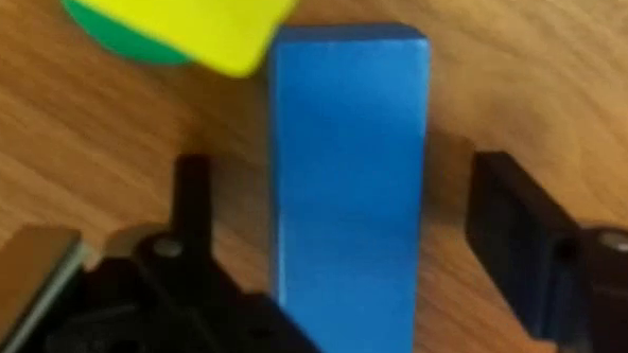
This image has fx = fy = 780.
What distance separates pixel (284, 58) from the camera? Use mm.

143

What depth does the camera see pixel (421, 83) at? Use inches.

5.9

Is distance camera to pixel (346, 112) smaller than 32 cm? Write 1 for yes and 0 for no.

1

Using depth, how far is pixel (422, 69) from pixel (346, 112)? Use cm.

1.6

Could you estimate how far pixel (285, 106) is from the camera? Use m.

0.147

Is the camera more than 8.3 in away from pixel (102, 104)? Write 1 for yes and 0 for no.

0

